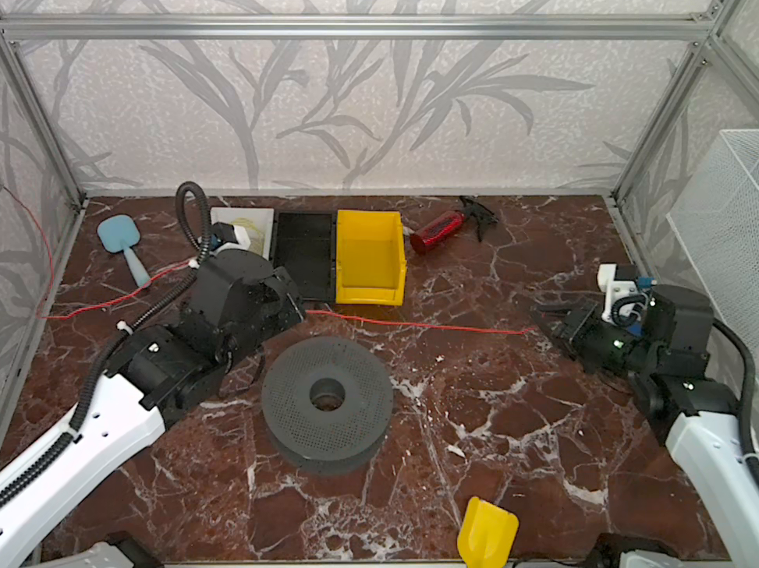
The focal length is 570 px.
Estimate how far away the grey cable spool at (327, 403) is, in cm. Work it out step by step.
Edge pixels: (278, 354), (376, 452)
True span ≈ 20.9 cm
Span in pixels = √((376 - 278)² + (452 - 354)²) = 139 px
Depth = focal length · true span / span in pixels = 570 · 20.9 / 139 = 85.7 cm
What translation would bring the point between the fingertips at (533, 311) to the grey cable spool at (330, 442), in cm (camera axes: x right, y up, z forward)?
-29.1, -19.0, 0.5
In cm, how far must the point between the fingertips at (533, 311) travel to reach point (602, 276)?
10.3
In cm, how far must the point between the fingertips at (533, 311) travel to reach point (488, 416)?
21.0
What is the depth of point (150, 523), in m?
0.822
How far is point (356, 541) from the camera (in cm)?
80.5
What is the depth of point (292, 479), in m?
0.858
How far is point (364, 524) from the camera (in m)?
0.818
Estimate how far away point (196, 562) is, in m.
0.791
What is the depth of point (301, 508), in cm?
83.3
